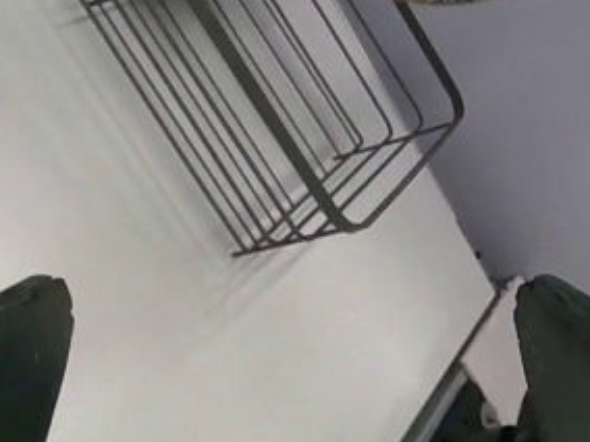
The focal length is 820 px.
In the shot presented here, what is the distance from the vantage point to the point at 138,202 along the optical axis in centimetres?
51.6

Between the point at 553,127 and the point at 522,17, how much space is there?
0.115 meters

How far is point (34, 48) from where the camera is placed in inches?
19.47

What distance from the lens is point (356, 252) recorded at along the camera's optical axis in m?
0.676

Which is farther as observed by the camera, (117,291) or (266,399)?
(266,399)

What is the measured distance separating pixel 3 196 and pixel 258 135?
0.232 meters

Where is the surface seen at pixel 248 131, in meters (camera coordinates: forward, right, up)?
(0.619, -0.035, 0.068)

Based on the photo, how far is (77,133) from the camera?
0.498 m

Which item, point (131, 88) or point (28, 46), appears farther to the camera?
point (131, 88)

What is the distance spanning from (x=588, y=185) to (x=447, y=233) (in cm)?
15.5

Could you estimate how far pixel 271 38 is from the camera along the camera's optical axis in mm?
690

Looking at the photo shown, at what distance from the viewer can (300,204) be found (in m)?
0.611

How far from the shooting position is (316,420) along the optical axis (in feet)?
1.870

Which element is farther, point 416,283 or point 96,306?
point 416,283

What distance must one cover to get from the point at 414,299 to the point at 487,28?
29.2 centimetres

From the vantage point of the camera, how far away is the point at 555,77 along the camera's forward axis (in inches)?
31.19

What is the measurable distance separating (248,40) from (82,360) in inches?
12.61

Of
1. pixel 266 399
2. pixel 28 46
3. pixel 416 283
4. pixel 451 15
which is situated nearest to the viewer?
pixel 28 46

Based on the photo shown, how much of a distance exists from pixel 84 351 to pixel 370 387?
10.03 inches

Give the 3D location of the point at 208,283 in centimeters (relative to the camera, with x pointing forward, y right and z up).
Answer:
(53.7, -5.6, -4.0)

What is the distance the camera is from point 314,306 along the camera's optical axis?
611mm

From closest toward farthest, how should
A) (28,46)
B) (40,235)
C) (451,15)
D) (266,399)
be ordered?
(40,235) < (28,46) < (266,399) < (451,15)

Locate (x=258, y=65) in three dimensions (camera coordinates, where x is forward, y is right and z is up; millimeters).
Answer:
(661, -29, 127)
